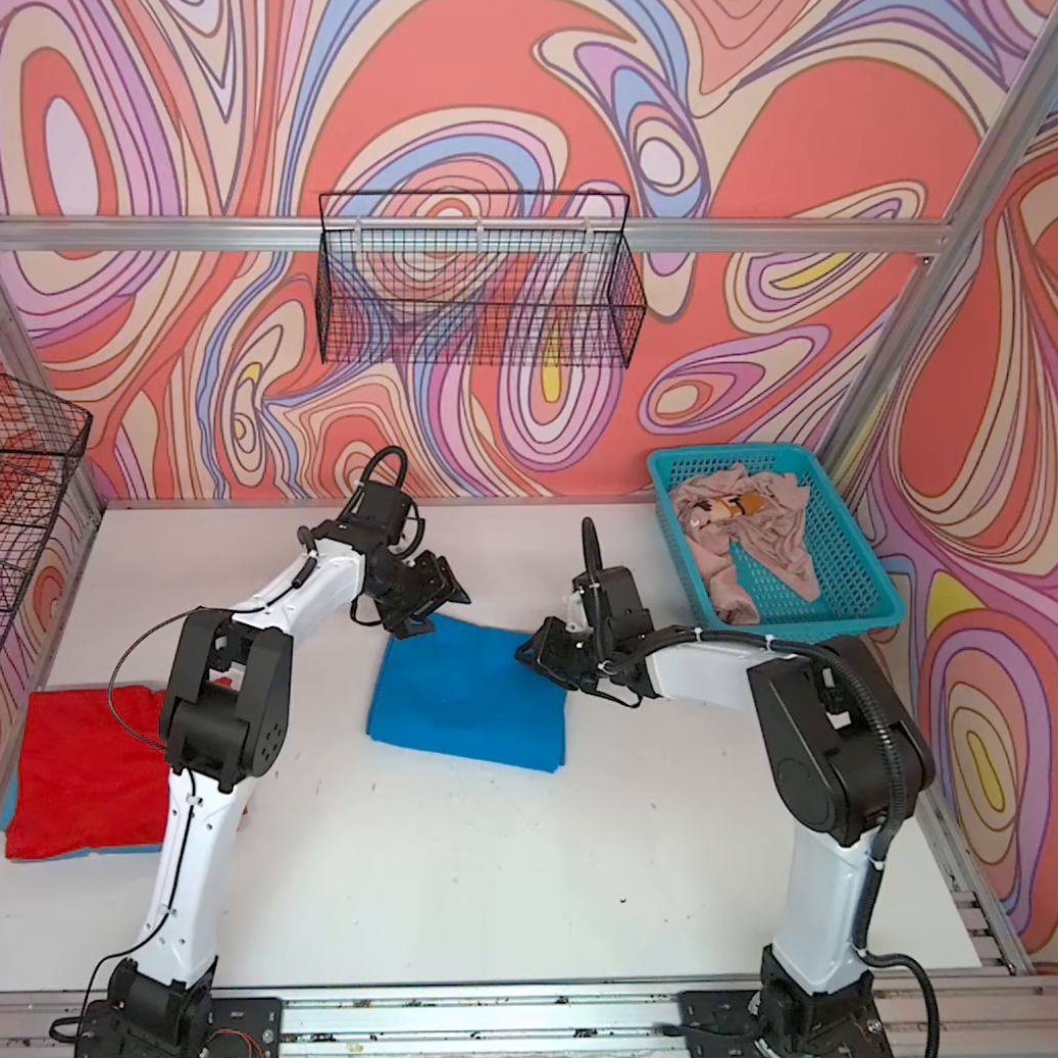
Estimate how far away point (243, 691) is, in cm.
60.7
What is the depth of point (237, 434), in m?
1.183
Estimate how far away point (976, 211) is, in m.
0.893
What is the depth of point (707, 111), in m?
0.858
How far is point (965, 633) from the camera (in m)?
0.928
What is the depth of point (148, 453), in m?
1.208
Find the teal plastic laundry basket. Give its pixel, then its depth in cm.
(769, 546), 117.5 cm
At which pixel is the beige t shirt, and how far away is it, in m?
(765, 514), 1.178 m
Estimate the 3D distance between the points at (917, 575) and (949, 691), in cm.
16.1
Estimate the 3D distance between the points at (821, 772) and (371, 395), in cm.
81.5
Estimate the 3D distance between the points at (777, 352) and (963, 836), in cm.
68.3
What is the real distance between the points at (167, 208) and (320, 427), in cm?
37.1
